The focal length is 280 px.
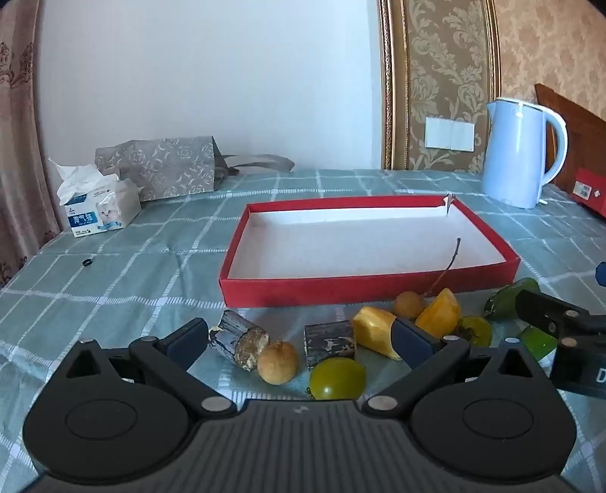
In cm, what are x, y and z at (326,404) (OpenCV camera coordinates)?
(0.6, 3.6, 6.0)

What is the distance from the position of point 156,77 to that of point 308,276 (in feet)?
2.675

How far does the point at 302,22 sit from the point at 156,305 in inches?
31.98

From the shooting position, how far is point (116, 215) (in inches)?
16.72

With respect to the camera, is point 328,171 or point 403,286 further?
point 328,171

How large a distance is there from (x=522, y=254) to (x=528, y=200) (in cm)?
25.5

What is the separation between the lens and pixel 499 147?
0.466 metres

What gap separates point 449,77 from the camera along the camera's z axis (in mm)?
615

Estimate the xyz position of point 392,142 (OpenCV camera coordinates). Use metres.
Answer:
(0.254, -0.301, 0.706)

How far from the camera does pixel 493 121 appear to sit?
46.8 centimetres

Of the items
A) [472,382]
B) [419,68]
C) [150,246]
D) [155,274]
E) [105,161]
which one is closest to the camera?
[472,382]

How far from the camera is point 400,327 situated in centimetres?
12.3

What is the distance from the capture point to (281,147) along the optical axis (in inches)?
31.68

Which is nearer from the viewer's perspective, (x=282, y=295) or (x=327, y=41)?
(x=282, y=295)

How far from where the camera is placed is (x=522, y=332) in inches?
6.78

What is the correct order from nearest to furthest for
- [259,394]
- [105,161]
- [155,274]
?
[259,394] → [155,274] → [105,161]

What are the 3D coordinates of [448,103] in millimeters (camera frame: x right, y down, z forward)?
(429, -429, 654)

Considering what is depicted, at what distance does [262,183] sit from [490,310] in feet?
1.656

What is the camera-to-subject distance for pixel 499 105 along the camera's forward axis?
0.432 metres

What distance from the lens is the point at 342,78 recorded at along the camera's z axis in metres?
0.703

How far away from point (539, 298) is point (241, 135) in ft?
2.712

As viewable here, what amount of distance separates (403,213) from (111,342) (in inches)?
16.13

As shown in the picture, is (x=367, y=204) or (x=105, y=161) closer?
(x=367, y=204)
